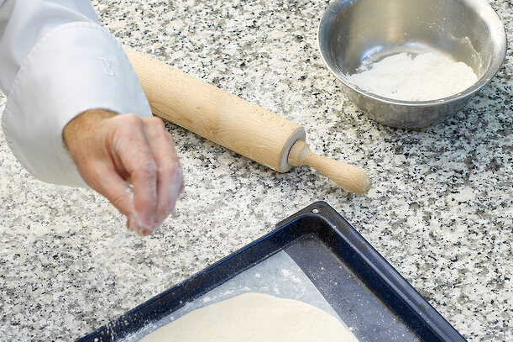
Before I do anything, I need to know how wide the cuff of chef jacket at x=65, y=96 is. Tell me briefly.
Roughly 0.14 m.

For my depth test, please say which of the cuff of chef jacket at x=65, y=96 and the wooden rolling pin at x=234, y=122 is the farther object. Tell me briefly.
The wooden rolling pin, it's more distant.

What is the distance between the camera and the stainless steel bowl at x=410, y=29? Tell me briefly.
Roughly 1.41 m.

